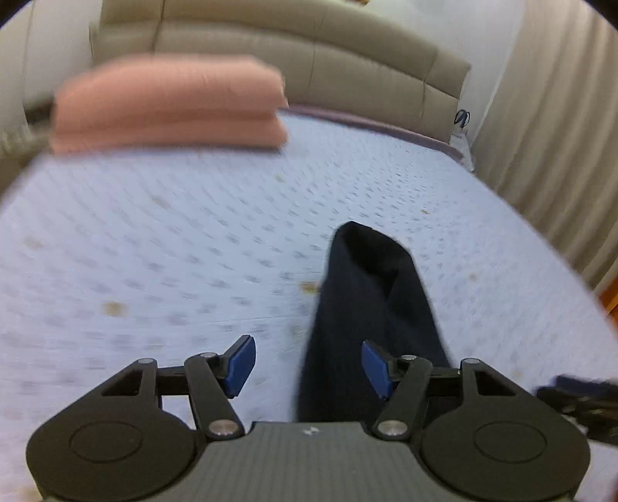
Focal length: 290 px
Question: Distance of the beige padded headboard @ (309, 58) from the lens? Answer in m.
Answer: 0.963 metres.

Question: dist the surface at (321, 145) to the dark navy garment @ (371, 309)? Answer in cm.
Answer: 62.8 centimetres.

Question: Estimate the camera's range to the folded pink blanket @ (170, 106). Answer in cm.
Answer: 50.2 centimetres.

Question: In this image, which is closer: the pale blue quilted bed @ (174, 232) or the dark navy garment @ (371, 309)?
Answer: The dark navy garment.

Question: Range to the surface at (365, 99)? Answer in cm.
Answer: 114.6 centimetres.

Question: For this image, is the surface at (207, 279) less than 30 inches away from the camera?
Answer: Yes.

